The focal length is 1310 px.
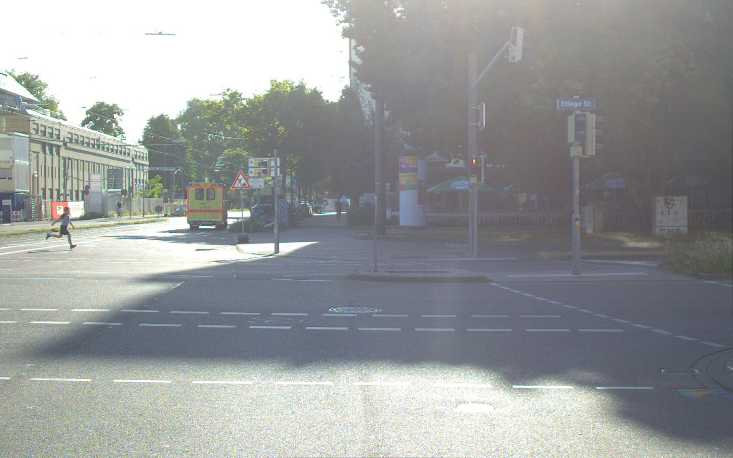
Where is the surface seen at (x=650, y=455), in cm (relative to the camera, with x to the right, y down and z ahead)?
(185, 148, 846)

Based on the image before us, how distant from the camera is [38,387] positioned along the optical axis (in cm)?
1095

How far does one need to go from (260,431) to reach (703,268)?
57.7ft

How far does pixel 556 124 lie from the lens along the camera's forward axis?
145 ft

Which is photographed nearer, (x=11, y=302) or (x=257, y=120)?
(x=11, y=302)

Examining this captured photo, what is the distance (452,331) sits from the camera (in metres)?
16.4

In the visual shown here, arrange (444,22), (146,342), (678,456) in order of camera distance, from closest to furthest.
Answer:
1. (678,456)
2. (146,342)
3. (444,22)

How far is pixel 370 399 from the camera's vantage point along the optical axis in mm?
10662

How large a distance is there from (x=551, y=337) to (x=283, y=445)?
302 inches

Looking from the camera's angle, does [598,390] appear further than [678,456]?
Yes

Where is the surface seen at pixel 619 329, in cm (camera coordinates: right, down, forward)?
(325, 133, 1665)

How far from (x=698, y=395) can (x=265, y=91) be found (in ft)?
225

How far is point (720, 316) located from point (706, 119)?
26609 millimetres

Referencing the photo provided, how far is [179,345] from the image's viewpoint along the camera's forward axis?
47.2 ft

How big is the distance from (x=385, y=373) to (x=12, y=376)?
3388mm

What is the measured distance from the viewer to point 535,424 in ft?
31.5

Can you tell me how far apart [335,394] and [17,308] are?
29.5 feet

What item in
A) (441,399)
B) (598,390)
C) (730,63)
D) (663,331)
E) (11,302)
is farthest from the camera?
(730,63)

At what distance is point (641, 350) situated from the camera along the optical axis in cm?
1449

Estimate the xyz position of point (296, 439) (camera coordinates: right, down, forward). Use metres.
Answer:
(-0.46, 1.44, 8.81)

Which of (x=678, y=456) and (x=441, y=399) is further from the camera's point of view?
(x=441, y=399)

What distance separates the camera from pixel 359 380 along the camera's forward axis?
1180 cm

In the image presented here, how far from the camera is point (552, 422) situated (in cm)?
976
